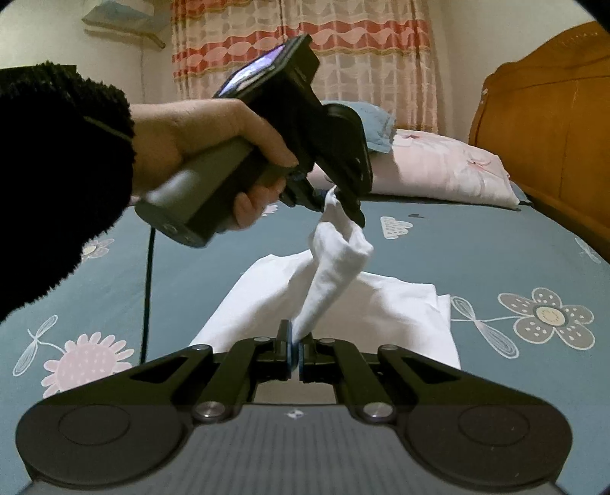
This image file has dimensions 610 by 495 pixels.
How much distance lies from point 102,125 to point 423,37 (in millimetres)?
2515

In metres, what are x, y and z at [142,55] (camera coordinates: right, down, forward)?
(-1.469, -1.995, 1.904)

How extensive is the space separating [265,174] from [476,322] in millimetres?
278

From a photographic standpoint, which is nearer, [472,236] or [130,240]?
[472,236]

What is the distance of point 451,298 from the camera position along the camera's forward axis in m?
0.323

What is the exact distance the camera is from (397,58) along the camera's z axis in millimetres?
1745

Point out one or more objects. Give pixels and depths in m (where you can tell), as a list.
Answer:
- black fleece sleeve (57, 182): 0.085 m
- striped curtain (356, 41): 1.757 m
- pink floral quilt (439, 167): 0.706 m
- wooden headboard (553, 133)
- black cable (147, 285)
- teal pillow (372, 121): 0.725 m

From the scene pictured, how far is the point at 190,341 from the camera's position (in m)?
0.293

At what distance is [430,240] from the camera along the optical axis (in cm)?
49.1

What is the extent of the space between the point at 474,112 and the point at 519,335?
79.54 inches

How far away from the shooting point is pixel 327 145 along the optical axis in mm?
196

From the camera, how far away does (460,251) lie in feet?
1.455

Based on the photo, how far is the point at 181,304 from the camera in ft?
1.185

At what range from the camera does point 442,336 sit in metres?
0.243

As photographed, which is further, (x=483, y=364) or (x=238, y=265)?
(x=238, y=265)

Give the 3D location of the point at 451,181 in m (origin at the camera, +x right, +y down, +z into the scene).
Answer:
(0.441, -0.227, 0.691)

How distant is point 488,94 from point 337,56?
4.366 feet

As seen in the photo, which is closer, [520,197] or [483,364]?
[483,364]
